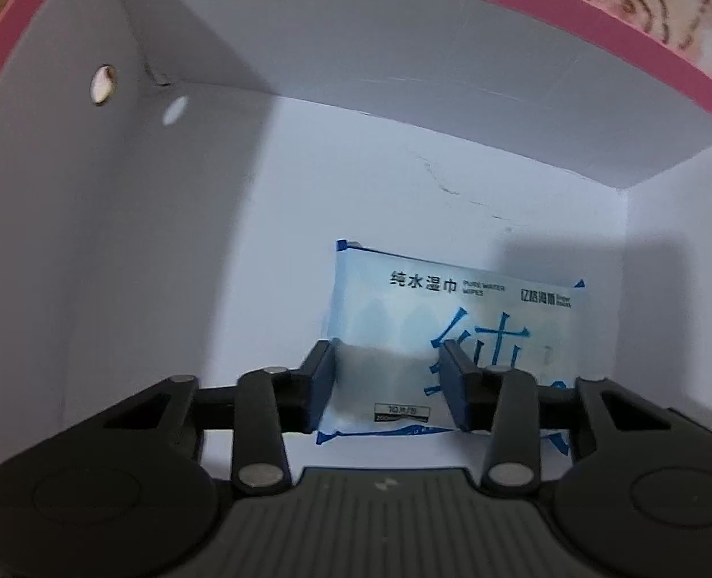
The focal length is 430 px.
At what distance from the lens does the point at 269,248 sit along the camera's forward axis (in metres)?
0.177

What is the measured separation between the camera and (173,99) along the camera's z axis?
0.601 feet

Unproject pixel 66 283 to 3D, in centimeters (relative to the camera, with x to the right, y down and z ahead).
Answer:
(-13.7, 0.0, 16.7)

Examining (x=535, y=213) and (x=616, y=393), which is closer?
(x=616, y=393)

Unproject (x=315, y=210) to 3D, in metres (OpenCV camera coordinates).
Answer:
(-0.018, -0.034, 0.183)

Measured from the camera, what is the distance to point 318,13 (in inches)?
5.12

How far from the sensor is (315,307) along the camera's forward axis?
0.175 m

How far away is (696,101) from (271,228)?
19.4 cm

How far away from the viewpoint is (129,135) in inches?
7.03

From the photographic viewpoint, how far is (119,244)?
168mm

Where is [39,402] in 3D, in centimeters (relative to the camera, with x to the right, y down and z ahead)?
(-13.9, 5.2, 14.3)

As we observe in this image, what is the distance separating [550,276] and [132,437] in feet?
0.617

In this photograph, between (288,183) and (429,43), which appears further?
(288,183)

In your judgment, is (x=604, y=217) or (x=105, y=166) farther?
(x=604, y=217)

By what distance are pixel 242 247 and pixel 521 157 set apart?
0.147m

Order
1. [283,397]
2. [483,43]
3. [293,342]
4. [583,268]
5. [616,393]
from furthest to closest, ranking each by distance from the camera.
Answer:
[583,268] > [293,342] > [483,43] > [283,397] > [616,393]

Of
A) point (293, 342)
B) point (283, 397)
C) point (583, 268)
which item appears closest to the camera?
point (283, 397)

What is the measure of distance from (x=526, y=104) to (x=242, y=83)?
13.4 centimetres

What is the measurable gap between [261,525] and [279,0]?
155 mm

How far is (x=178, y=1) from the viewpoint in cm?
12.4

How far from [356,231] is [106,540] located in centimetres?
15.6

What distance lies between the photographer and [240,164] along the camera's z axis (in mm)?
182

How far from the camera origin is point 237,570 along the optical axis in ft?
0.146
